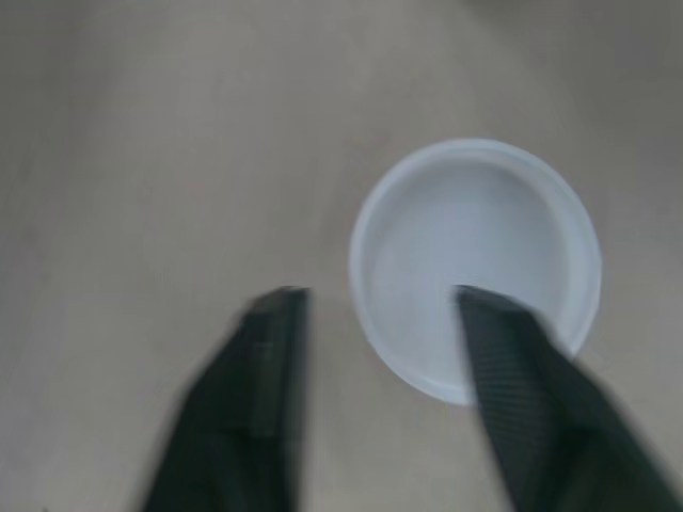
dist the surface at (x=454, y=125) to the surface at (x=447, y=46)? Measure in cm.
2.5
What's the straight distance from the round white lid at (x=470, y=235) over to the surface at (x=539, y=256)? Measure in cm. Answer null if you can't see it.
1.9
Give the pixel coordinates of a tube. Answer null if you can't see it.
null
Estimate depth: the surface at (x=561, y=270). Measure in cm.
11.1
